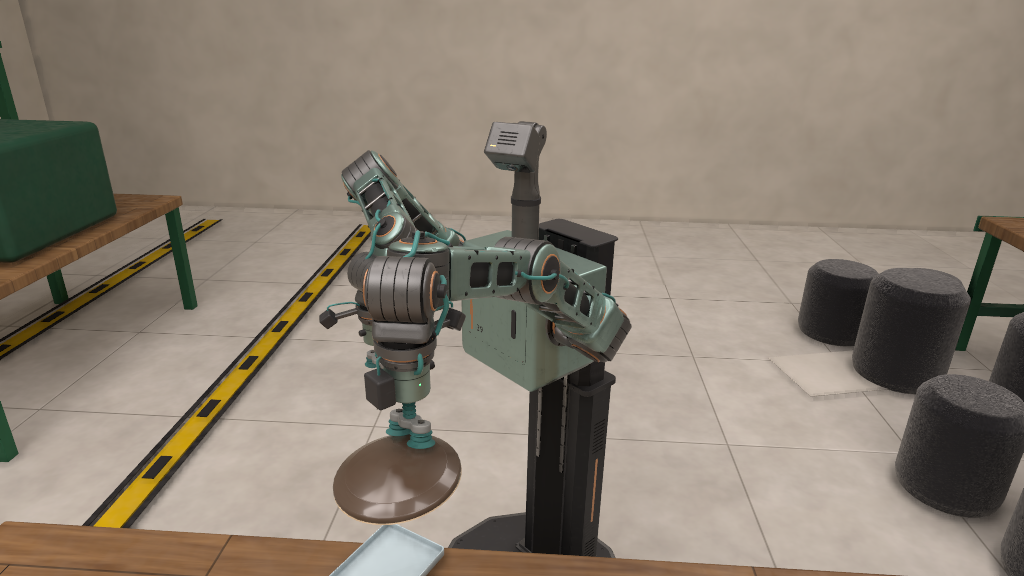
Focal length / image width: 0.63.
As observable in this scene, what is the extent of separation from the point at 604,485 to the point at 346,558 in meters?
1.604

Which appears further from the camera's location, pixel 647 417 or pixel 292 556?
pixel 647 417

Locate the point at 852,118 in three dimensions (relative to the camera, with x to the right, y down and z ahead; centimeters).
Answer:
(288.3, -143.5, 550.4)

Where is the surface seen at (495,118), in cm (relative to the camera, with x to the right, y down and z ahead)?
(-14.5, -148.5, 569.3)

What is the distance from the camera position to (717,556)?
2.304m

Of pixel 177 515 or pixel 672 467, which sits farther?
pixel 672 467

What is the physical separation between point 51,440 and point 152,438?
0.431m

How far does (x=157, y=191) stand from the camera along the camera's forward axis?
6161 millimetres

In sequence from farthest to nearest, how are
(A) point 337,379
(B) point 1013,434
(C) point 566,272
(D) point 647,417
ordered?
1. (A) point 337,379
2. (D) point 647,417
3. (B) point 1013,434
4. (C) point 566,272

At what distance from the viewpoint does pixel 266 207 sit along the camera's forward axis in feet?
20.190

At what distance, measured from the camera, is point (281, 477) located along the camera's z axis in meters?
2.653

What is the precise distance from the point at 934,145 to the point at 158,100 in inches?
267.42

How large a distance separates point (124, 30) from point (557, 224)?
5.681 meters

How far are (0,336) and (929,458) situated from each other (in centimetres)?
471.5

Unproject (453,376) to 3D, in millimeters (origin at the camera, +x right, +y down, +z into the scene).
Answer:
(-306, 463, 3401)

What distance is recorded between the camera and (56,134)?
301.8 centimetres

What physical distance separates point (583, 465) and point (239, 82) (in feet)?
17.363

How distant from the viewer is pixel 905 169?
564.1 centimetres

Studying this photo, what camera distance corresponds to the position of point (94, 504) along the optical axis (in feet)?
8.182

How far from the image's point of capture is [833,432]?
9.835ft

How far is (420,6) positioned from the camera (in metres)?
5.374

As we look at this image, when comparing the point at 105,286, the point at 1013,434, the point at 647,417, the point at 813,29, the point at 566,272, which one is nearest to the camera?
the point at 566,272

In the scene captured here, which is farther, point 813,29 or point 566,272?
point 813,29
